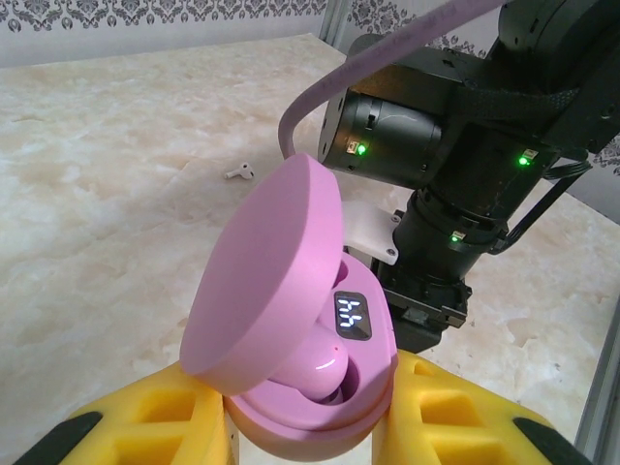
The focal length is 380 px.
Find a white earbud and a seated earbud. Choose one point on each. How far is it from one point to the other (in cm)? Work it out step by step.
White earbud: pixel (240, 170), depth: about 42.6 cm
Seated earbud: pixel (325, 373), depth: about 7.3 cm
Offset across the image: about 12.4 cm
Depth offset = 42.6 - 7.3 = 35.3 cm
Distance = sqrt(offset across the image^2 + depth offset^2) = sqrt(12.4^2 + 35.3^2) = 37.4 cm
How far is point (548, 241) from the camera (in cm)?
50.2
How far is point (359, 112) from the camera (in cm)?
18.3
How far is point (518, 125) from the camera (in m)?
0.18
